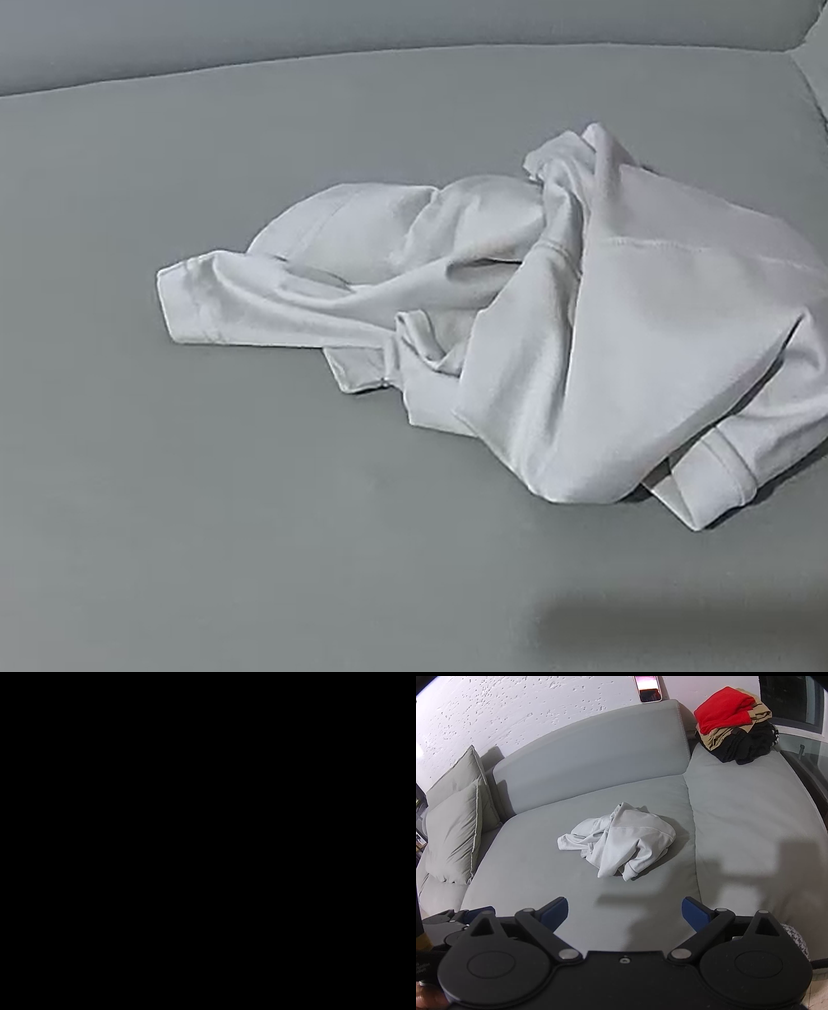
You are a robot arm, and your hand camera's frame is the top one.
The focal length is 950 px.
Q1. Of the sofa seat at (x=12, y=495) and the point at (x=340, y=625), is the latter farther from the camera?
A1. no

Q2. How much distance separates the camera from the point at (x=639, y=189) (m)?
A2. about 0.381 m

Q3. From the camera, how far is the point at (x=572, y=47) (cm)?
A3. about 56.7 cm

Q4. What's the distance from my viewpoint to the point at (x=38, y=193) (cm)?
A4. about 50.7 cm

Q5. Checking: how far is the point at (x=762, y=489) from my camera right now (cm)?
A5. about 33.9 cm

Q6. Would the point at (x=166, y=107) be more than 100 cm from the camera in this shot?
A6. no

